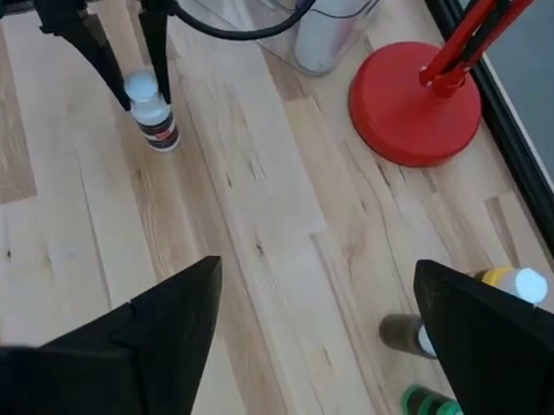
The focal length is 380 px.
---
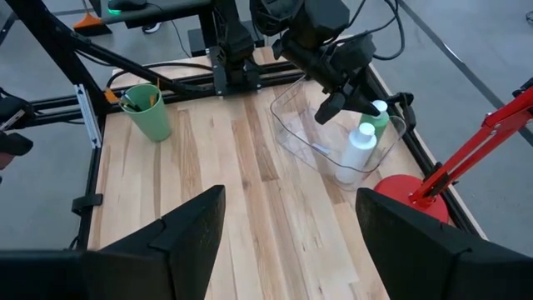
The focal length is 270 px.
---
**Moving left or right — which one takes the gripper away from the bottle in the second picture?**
Left

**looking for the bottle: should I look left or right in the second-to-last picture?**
Left

